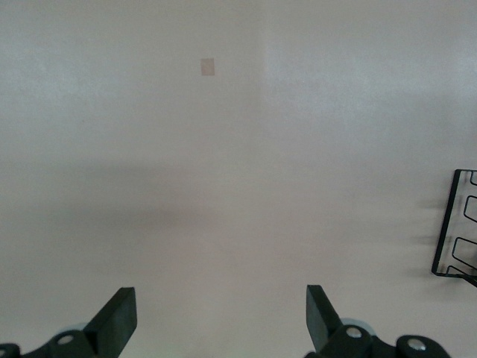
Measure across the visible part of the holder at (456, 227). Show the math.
Physical size ~ 21.9 cm
Edges: (454, 173), (454, 277)
Size in the image = 277 - 173 = 104 px
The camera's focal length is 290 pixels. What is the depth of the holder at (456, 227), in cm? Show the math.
Depth = focal length * physical size / size in the image = 290 * 21.9 / 104 = 61.1 cm
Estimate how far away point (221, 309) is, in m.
0.620
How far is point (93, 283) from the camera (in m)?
0.603
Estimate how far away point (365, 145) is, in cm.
55.3
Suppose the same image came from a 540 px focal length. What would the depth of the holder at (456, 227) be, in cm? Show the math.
Depth = focal length * physical size / size in the image = 540 * 21.9 / 104 = 113.7 cm
